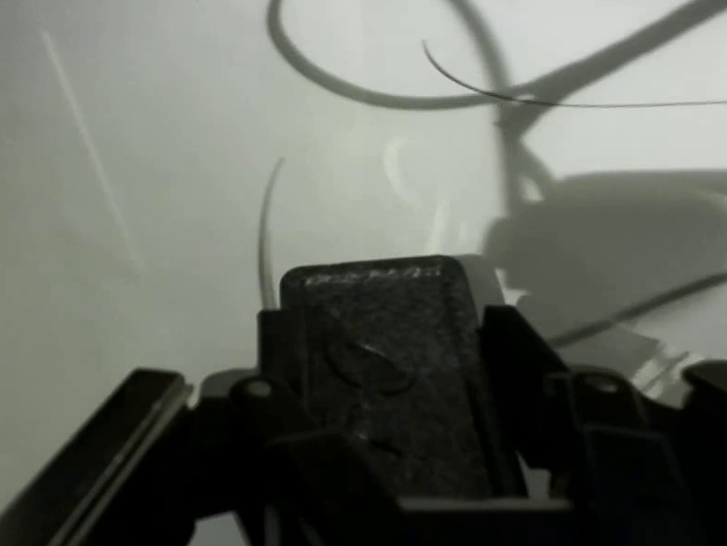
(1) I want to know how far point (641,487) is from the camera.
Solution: 9.7 cm
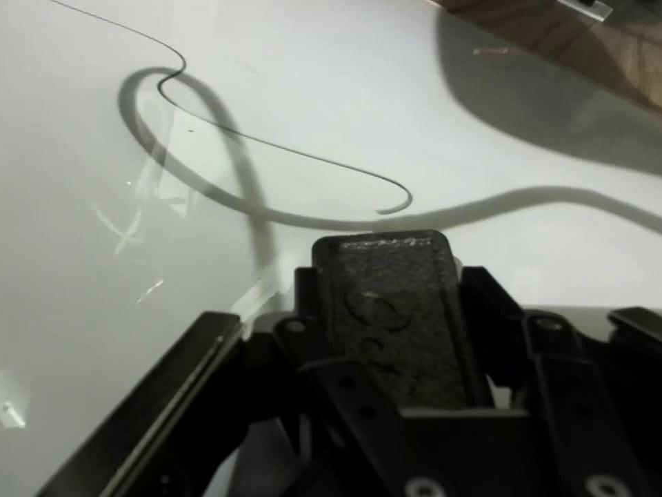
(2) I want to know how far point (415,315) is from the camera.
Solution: 15.7 cm
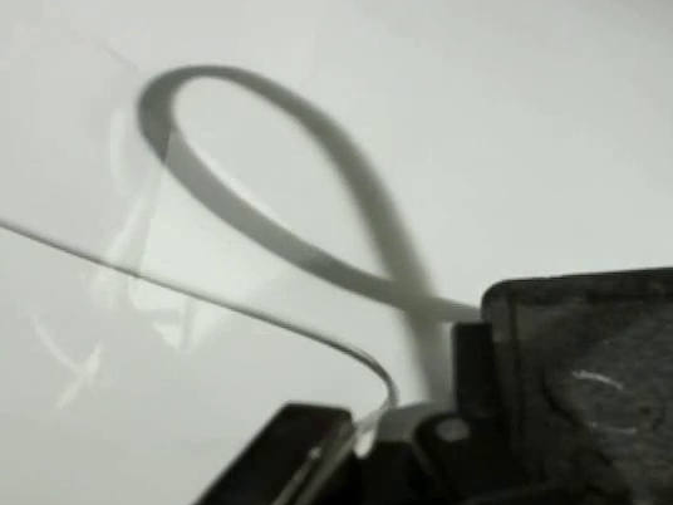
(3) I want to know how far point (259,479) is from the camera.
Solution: 11.2 cm
